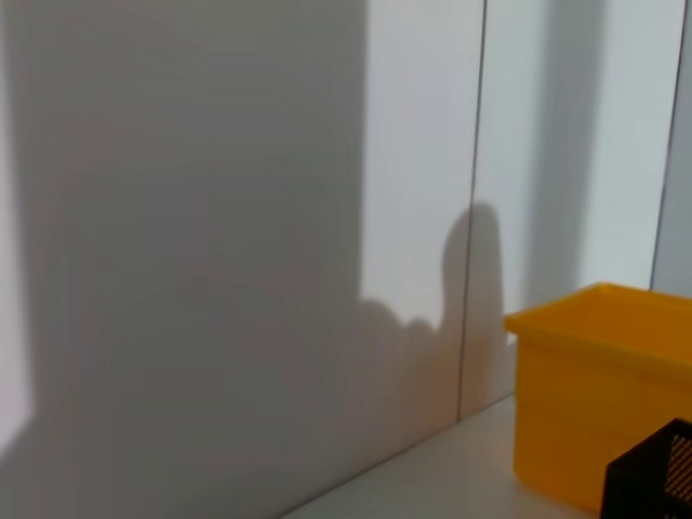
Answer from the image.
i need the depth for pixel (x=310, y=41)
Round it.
39 centimeters.
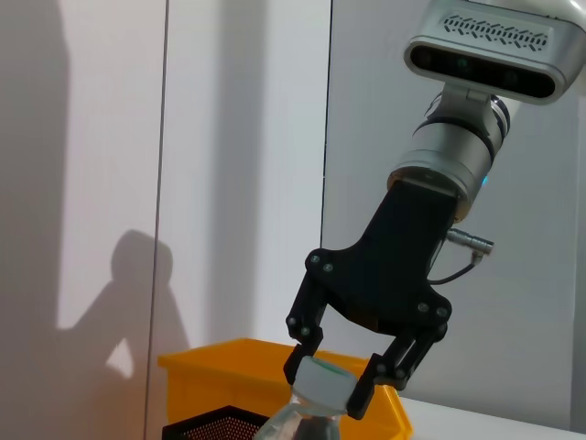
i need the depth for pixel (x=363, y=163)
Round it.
94 centimeters.
